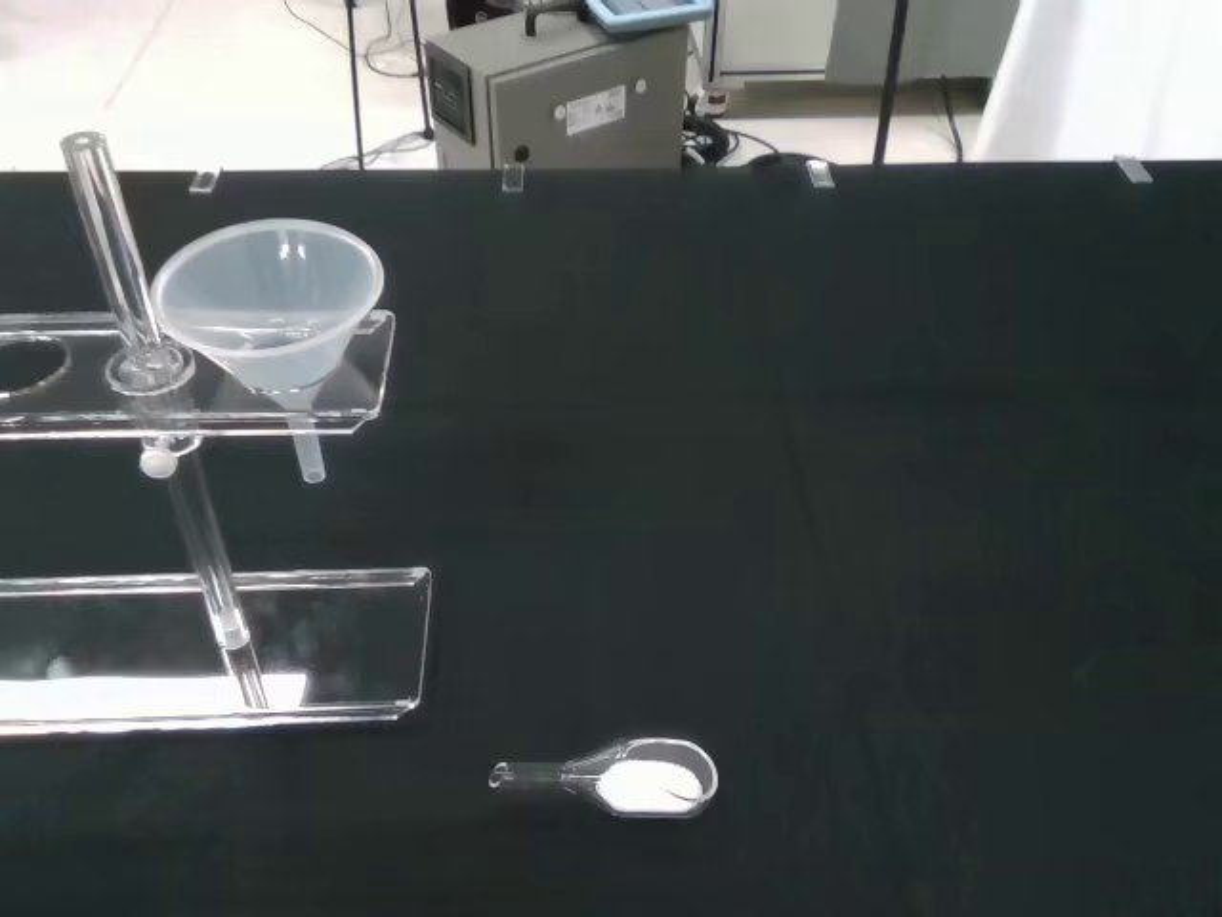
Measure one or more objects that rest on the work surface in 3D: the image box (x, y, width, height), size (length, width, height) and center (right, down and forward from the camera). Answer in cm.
1. clear scoop: [489, 737, 229, 81]; [10.5, 3.1, 1.6]; [-0.4, 15.1, 54.9] cm

